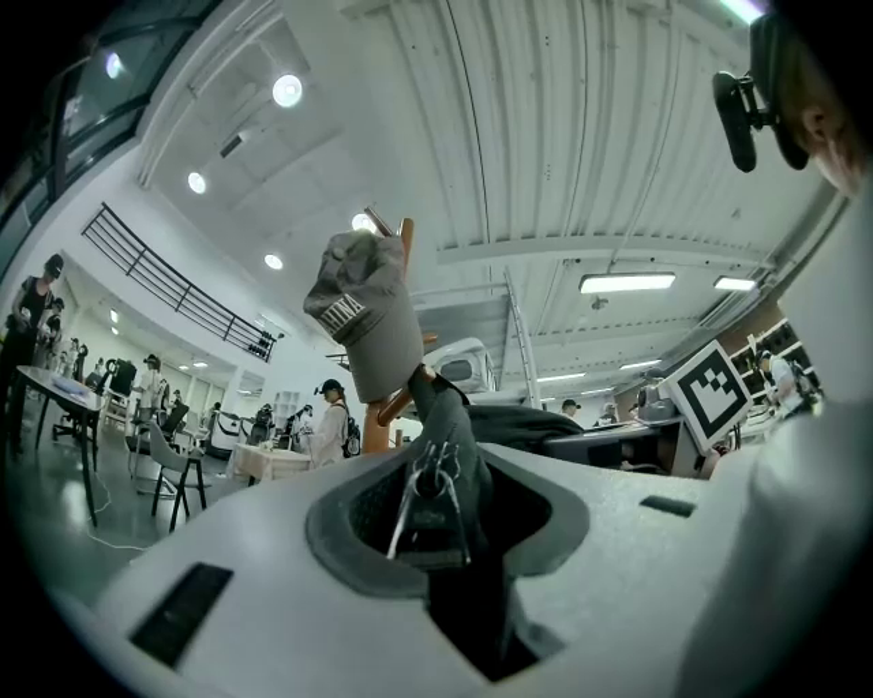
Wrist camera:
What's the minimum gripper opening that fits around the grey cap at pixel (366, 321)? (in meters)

I'd say 0.107 meters.

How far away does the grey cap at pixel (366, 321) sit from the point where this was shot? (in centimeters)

21.5 centimeters or so.

